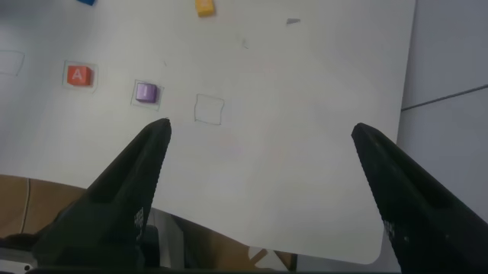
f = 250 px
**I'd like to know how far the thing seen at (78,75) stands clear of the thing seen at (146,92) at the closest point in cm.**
7.9

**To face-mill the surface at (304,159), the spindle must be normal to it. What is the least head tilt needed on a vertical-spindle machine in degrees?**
0

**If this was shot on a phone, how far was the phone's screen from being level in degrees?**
8

